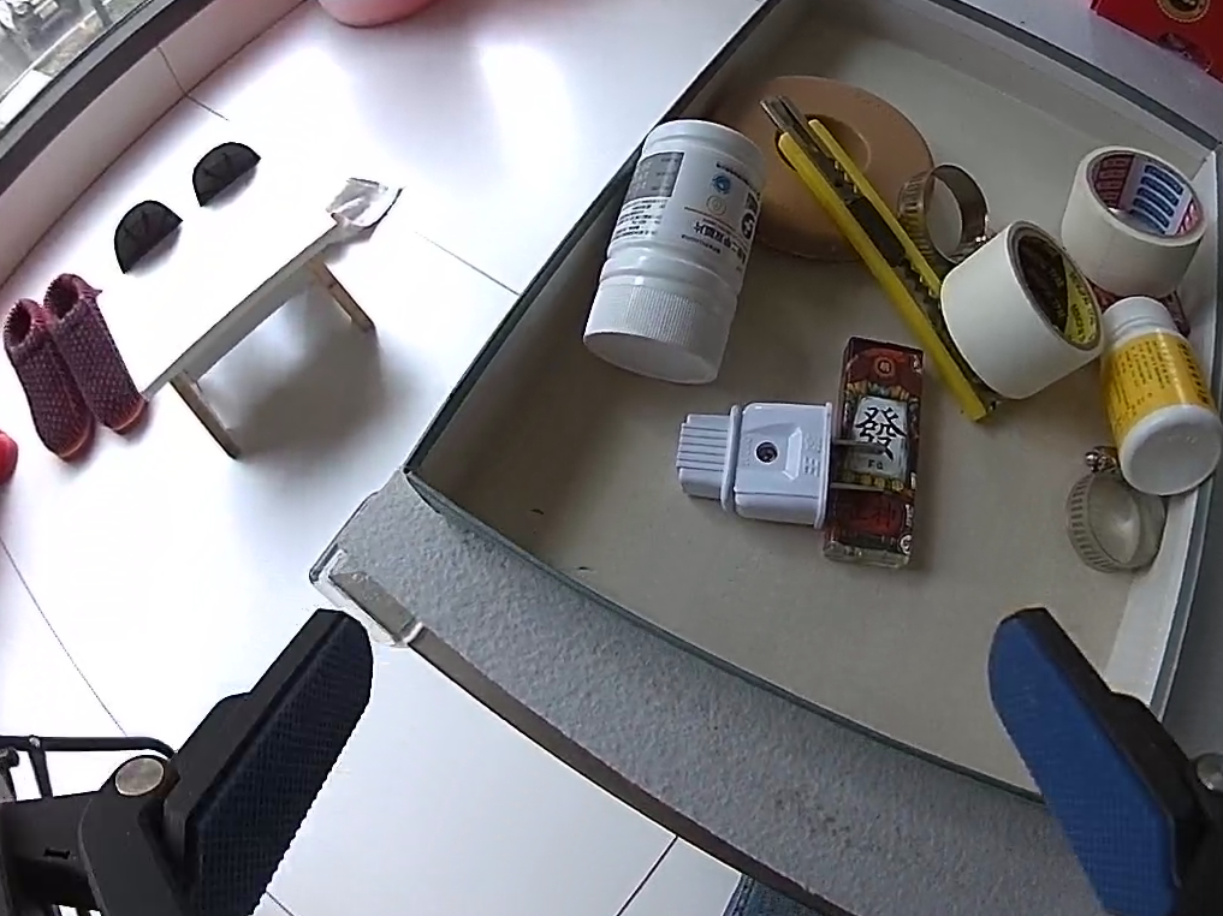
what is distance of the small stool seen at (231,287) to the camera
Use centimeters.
Approximately 65.5 centimeters
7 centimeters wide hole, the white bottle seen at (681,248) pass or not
Yes
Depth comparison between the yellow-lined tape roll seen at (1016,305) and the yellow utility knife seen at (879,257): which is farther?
The yellow utility knife
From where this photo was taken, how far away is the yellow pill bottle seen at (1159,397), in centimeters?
Approximately 17.9 centimeters
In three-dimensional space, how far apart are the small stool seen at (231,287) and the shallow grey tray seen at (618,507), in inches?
Approximately 25.6 inches
